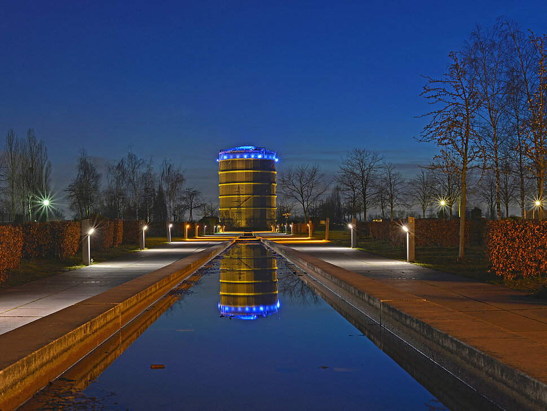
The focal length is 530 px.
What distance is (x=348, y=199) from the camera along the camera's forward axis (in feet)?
206

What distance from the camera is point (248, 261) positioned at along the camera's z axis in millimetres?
21547

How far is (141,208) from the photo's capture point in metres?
68.2

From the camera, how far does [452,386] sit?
219 inches

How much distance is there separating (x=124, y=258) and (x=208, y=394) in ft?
55.3

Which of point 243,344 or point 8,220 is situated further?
point 8,220

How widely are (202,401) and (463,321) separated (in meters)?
3.70

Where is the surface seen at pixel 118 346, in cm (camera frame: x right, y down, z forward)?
(-216, 197, 731)

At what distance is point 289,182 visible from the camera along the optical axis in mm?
70312

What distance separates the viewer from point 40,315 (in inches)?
333

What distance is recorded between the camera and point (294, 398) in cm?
515

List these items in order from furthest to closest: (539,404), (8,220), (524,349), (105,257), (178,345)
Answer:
(8,220)
(105,257)
(178,345)
(524,349)
(539,404)

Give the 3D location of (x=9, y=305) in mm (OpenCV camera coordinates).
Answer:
(-4798, 1808, 9539)

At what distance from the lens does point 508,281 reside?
11734 millimetres

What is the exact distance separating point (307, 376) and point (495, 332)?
7.61ft

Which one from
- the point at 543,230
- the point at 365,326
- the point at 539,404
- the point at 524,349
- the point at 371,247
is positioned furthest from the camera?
the point at 371,247

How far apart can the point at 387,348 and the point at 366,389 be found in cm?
188

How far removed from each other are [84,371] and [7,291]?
6.36 metres

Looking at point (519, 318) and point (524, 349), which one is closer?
point (524, 349)

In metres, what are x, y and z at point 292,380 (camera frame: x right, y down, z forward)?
(0.21, 1.91, 5.71)

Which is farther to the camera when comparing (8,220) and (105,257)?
(8,220)

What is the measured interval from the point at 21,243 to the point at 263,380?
10.8 metres

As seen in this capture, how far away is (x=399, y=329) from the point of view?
7770 mm
